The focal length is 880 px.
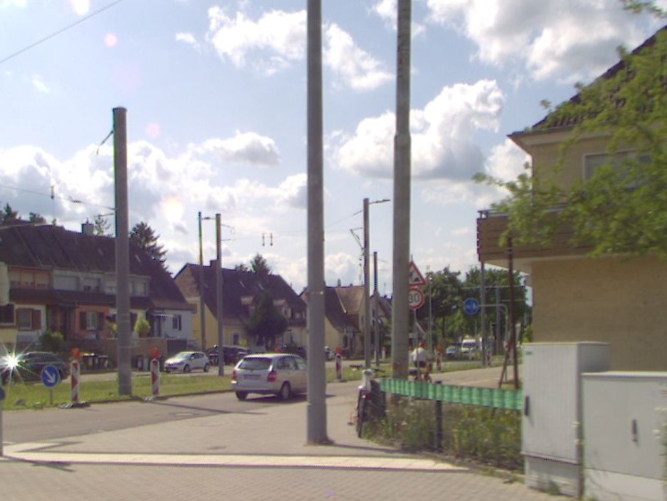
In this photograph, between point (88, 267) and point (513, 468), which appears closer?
point (513, 468)

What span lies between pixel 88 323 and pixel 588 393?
6193 cm

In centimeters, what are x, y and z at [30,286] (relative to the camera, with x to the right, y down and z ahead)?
(-2173, 240, 6167)

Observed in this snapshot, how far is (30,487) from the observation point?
9447mm

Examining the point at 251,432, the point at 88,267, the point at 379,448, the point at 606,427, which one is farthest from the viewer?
the point at 88,267

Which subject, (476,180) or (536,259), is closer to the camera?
(476,180)

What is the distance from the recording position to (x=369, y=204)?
148 ft

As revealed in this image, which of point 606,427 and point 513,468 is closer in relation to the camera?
point 606,427

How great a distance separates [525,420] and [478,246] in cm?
1079

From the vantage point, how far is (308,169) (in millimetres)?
13695

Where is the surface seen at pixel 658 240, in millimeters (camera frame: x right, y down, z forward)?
(2950, -67, 8383)

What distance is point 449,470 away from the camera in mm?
10317

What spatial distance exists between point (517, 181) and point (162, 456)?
606 cm

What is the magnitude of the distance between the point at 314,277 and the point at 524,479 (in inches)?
208

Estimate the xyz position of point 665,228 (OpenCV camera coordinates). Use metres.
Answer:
(3.12, -0.18, 8.68)

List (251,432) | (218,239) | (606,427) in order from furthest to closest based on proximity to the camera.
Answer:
(218,239) → (251,432) → (606,427)

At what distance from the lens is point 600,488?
7815 mm

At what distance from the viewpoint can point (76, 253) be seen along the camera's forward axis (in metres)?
69.2

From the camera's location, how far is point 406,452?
12.1 meters

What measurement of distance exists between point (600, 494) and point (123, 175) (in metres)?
21.6

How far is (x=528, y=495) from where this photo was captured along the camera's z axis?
842 centimetres

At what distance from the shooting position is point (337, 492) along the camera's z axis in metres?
8.71

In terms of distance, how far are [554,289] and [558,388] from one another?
13465 millimetres
